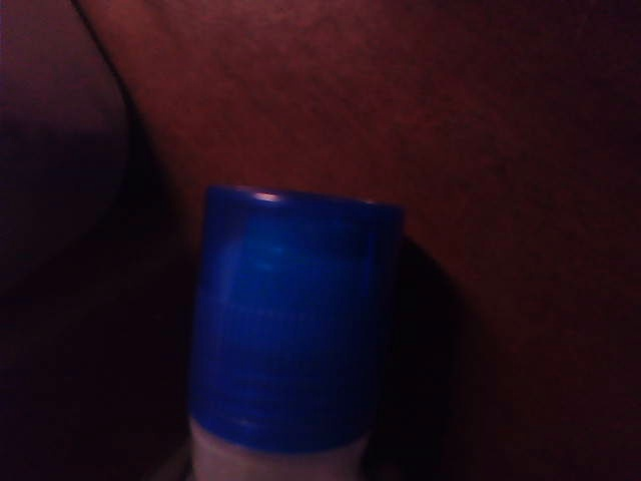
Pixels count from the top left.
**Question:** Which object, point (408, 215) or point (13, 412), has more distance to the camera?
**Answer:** Point (13, 412), I'd say.

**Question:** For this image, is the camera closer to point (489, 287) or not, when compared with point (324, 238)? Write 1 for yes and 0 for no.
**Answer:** 0

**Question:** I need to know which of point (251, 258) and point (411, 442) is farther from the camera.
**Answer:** Point (411, 442), I'd say.

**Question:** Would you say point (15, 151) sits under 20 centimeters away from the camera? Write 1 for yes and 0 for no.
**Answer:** 1

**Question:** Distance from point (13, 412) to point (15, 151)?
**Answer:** approx 10.0 centimeters

